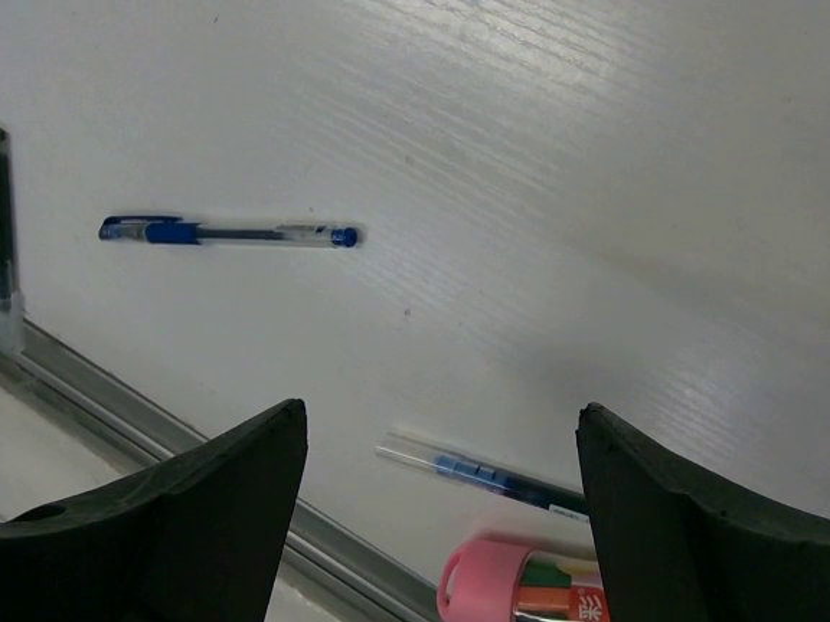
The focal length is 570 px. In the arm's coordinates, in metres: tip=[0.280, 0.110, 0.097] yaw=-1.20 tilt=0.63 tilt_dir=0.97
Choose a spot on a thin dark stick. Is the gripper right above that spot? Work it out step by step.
Thin dark stick: pixel (0, 232)
Going straight down, the gripper lands at: (528, 321)
Gap right in the picture ≈ -0.313 m
Gap up in the picture ≈ 0.014 m
Picture right, in the arm's axes = (cos(yaw), sin(yaw)) = (cos(-1.20), sin(-1.20)) = (0.362, -0.932)
Picture up, in the arm's axes = (-sin(yaw), cos(yaw)) = (0.932, 0.362)
Move = gap right · picture right + gap up · picture up = -0.313 · (0.362, -0.932) + 0.014 · (0.932, 0.362) = (-0.100, 0.297) m
New position = tip + move = (0.280, 0.110) + (-0.100, 0.297) = (0.180, 0.407) m
Distance to move = √((-0.100)² + 0.297²) = 0.313 m
Lined up (within 0.02 m)? 0.313 ≥ 0.02, so no
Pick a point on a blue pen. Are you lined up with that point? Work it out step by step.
Blue pen: pixel (486, 477)
Going straight down, the gripper lands at: (528, 321)
Gap right in the picture ≈ -0.016 m
Gap up in the picture ≈ -0.073 m
Picture right, in the arm's axes = (cos(yaw), sin(yaw)) = (cos(-1.20), sin(-1.20)) = (0.362, -0.932)
Picture up, in the arm's axes = (-sin(yaw), cos(yaw)) = (0.932, 0.362)
Move = gap right · picture right + gap up · picture up = -0.016 · (0.362, -0.932) + (-0.073) · (0.932, 0.362) = (-0.074, -0.012) m
New position = tip + move = (0.280, 0.110) + (-0.074, -0.012) = (0.206, 0.098) m
Distance to move = √((-0.074)² + (-0.012)²) = 0.075 m
Lined up (within 0.02 m)? 0.075 ≥ 0.02, so no
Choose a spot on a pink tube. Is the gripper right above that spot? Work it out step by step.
Pink tube: pixel (543, 606)
Going straight down, the gripper lands at: (528, 321)
Gap right in the picture ≈ 0.020 m
Gap up in the picture ≈ -0.109 m
Picture right, in the arm's axes = (cos(yaw), sin(yaw)) = (cos(-1.20), sin(-1.20)) = (0.362, -0.932)
Picture up, in the arm's axes = (-sin(yaw), cos(yaw)) = (0.932, 0.362)
Move = gap right · picture right + gap up · picture up = 0.020 · (0.362, -0.932) + (-0.109) · (0.932, 0.362) = (-0.094, -0.058) m
New position = tip + move = (0.280, 0.110) + (-0.094, -0.058) = (0.186, 0.052) m
Distance to move = √((-0.094)² + (-0.058)²) = 0.110 m
Lined up (within 0.02 m)? 0.110 ≥ 0.02, so no
